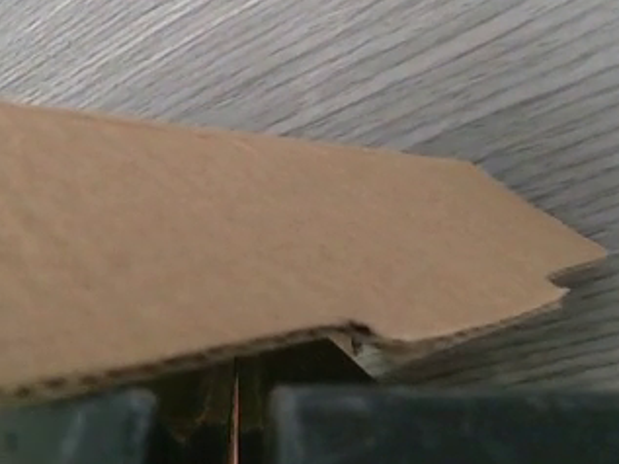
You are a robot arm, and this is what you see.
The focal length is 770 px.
Point x=389, y=264 and point x=469, y=14 differ in depth, and the closer of them is point x=389, y=264.
The direct distance between point x=575, y=260 and point x=590, y=192 works out to 0.018 m.
From the viewpoint of this photo, point x=584, y=359 is 0.136 m away.
The camera sees point x=176, y=41 at a depth of 0.184 m.
